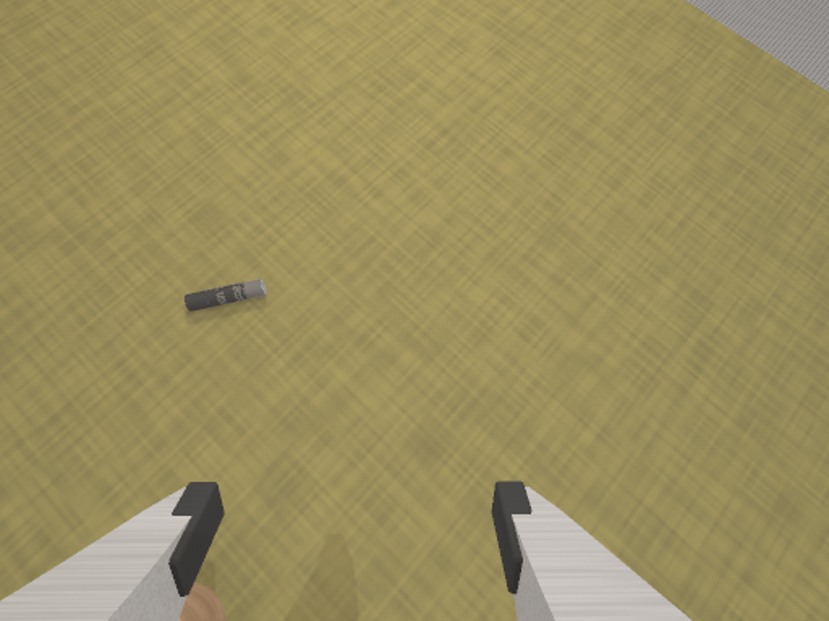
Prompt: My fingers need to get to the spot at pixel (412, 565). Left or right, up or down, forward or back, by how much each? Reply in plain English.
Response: Should be 0.013 metres to the right, 0.134 metres down and 0.075 metres forward.

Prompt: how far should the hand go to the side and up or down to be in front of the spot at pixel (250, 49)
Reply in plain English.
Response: Just 0.102 metres to the left and 0.117 metres up.

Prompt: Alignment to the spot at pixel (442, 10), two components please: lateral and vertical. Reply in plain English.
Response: 0.041 metres to the right and 0.147 metres up should do it.

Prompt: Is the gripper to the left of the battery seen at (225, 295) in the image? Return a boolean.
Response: false

